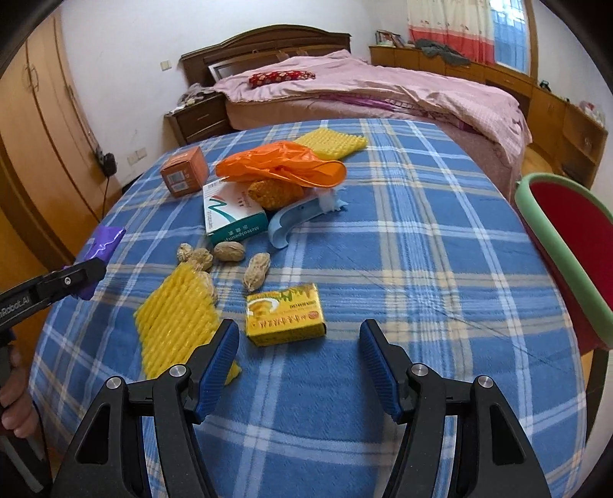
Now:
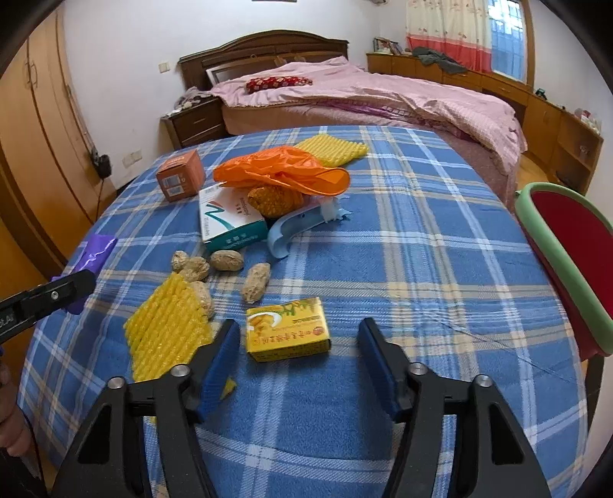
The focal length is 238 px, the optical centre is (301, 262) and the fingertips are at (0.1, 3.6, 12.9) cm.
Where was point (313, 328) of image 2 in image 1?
[308, 312]
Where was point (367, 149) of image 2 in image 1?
[367, 142]
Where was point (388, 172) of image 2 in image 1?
[386, 164]
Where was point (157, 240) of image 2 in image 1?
[163, 234]
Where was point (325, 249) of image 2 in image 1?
[323, 239]
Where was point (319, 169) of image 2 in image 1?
[315, 162]
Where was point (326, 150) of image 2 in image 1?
[326, 143]
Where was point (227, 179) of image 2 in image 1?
[229, 174]
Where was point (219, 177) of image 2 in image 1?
[221, 172]
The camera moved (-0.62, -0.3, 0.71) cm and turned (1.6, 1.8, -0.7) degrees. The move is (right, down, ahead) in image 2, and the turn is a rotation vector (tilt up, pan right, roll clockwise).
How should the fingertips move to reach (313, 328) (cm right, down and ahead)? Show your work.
In image 1: (308, 312)
Lens distortion: small
With the camera's turn undone = (308, 312) rotated by (-1.6, -1.8, 0.7) degrees = (300, 319)
Shift in x = 300 - 313 = -13 px
Pixels from centre = 300 - 301 = -1 px
Depth = (focal length · move right - pixels from centre · move ahead) / shift = (238 · (-0.62) - (-1) · 0.71) / (-13) = (-147.56 - (-0.71)) / (-13) = -146.85 / (-13) = 11.3 cm
Right of the camera = (x - centre x) · depth / focal length = (313 - 301) · 11.3 / 238 = 0.6 cm
Down from the camera = (y - centre y) · depth / focal length = (328 - 262) · 11.3 / 238 = 3.1 cm
From the fingertips = (right, down, depth) - fingertips = (0.6, 3.1, 11.3) - (0.1, 3.6, 12.9) = (0.5, -0.5, -1.6) cm
Would closing now pinch that exact spot? yes
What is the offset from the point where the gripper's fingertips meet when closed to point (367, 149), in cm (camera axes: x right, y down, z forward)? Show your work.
In image 1: (367, 142)
Lens distortion: too large to triangulate
Depth ≈ 26.4 cm
Right of the camera ≈ 8.3 cm
Down from the camera ≈ -14.0 cm
From the fingertips = (right, down, depth) - fingertips = (8.3, -14.0, 26.4) - (0.1, 3.6, 12.9) = (8.2, -17.6, 13.5) cm
Would closing now pinch that exact spot? no
